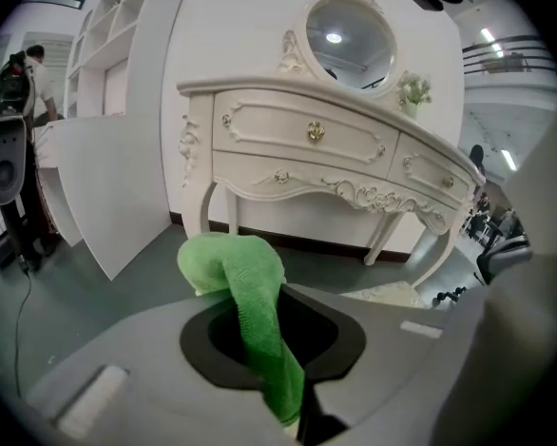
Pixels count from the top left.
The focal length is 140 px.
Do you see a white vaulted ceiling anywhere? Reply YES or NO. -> NO
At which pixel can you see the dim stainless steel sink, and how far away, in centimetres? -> I don't see the dim stainless steel sink anywhere in the frame.
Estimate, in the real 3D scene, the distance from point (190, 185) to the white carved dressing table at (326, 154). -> 32 cm
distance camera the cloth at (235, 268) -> 8 cm
